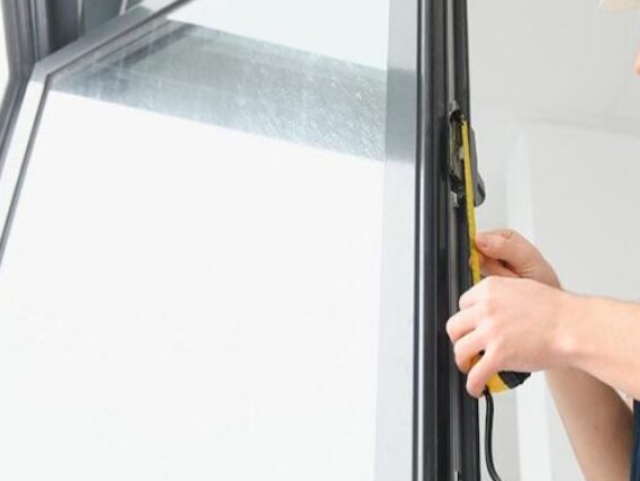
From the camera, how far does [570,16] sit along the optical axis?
8.09 ft

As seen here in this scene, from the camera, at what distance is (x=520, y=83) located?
2664 millimetres

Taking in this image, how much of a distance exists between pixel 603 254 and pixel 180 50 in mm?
1391

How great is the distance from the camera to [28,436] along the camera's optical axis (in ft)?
4.09

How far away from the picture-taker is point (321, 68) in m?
1.23

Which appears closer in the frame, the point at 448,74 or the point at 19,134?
the point at 448,74

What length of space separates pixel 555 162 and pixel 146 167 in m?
1.55

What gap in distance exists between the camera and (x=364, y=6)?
1204 millimetres

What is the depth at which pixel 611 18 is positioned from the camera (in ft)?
8.04

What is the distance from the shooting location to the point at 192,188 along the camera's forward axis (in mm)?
1303

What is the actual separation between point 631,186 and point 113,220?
1698 millimetres

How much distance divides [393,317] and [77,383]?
0.50m

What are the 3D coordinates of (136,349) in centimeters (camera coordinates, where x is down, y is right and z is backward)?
(13, -21, -121)

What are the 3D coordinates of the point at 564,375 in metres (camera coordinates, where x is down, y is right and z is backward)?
(0.15, 0.27, -1.08)

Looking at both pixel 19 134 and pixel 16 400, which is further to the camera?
pixel 19 134

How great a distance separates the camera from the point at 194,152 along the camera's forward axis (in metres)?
1.35

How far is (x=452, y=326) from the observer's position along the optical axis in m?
0.85

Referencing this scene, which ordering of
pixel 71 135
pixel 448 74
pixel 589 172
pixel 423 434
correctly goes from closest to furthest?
pixel 423 434, pixel 448 74, pixel 71 135, pixel 589 172

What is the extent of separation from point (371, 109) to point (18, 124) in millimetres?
763

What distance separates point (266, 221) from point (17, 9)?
0.74 metres

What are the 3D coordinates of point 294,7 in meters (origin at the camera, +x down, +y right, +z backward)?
(-0.31, -0.03, -1.36)

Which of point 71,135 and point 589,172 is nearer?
point 71,135

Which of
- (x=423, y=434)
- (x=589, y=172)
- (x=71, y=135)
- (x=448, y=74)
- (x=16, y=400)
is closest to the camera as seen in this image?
(x=423, y=434)
